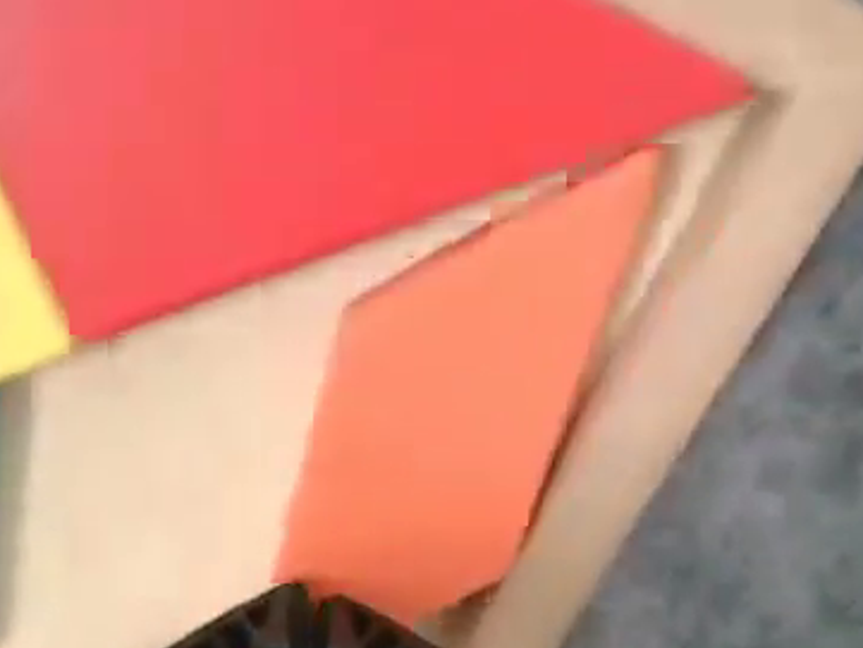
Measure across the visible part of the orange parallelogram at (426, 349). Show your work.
Physical size ≈ 2.8 cm
Edge pixels: (343, 319), (576, 405)
Apparent size = √((576 - 343)² + (405 - 319)²) = 248 px
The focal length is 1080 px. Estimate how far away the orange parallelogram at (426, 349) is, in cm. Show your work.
Distance from the camera = focal length × physical size / apparent size = 1080 × 2.8 / 248 = 12.2 cm
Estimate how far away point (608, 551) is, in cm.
13.1
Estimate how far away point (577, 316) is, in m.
0.12
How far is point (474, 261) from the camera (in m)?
0.12
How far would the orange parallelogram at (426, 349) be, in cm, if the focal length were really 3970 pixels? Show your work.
Distance from the camera = focal length × physical size / apparent size = 3970 × 2.8 / 248 = 44.8 cm
